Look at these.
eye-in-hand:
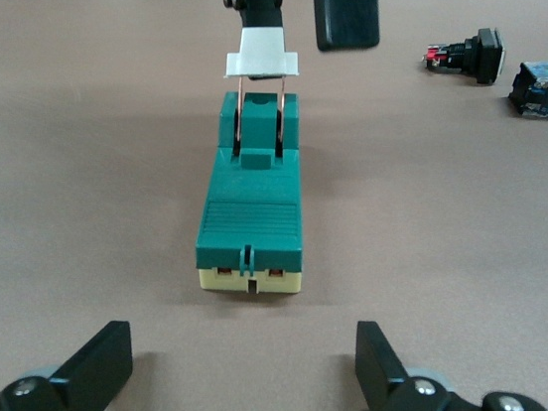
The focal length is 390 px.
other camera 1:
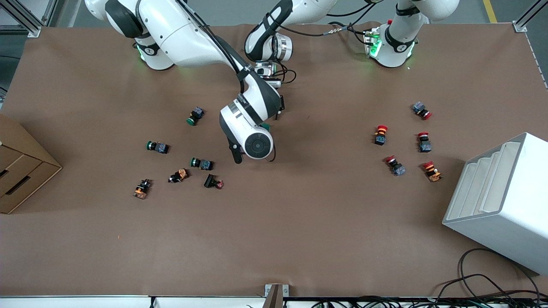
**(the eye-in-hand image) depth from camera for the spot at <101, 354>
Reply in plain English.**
Estimated at 12.7 centimeters.

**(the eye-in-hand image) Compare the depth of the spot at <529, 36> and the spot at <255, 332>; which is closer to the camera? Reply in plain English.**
The spot at <255, 332> is in front.

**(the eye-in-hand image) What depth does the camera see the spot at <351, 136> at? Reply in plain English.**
Approximately 26.9 centimeters.

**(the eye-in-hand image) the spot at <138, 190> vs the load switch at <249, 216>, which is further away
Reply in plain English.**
The spot at <138, 190> is further.

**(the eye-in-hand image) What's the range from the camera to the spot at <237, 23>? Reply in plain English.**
45.4 centimeters.

